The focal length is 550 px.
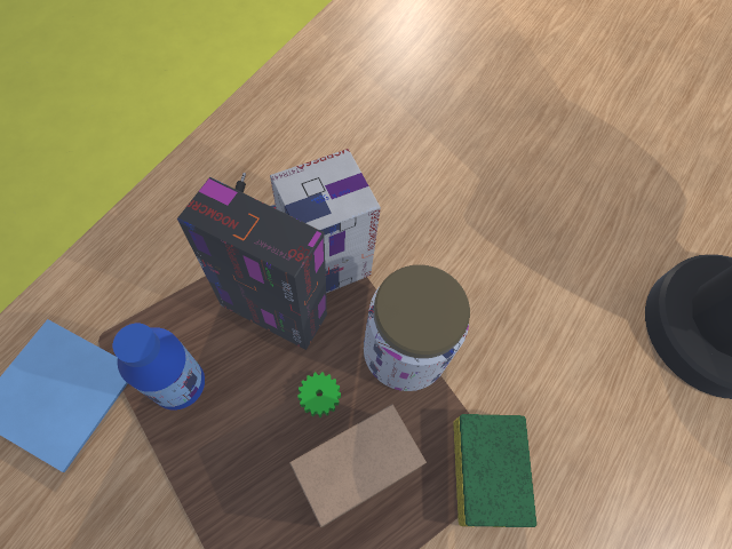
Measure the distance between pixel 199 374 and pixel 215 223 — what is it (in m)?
0.17

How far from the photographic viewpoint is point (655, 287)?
56.3 centimetres

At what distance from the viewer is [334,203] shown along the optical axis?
44.5cm

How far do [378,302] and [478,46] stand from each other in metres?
0.45

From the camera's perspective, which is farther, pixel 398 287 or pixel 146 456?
pixel 146 456

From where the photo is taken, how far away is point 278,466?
484 millimetres

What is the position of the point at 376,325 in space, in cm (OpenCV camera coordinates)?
(0.9, 4.0, 43.0)

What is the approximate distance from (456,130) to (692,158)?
286 mm

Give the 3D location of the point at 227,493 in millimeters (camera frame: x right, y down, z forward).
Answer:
(-120, 189, 472)

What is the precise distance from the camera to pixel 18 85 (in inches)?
58.06

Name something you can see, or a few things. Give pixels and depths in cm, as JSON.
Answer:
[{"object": "tile", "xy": [57, 395], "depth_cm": 49.5}, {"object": "box", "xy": [259, 261], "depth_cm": 38.3}, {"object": "gear", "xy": [323, 400], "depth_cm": 49.7}]

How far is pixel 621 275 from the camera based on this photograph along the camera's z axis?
58.6 centimetres

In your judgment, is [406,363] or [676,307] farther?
[676,307]

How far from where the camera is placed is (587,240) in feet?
1.98

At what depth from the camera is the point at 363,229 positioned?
1.532 ft

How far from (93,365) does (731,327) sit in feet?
1.91

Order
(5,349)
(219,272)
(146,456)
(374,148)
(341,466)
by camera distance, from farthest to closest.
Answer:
(374,148)
(5,349)
(146,456)
(219,272)
(341,466)

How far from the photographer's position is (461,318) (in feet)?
1.40
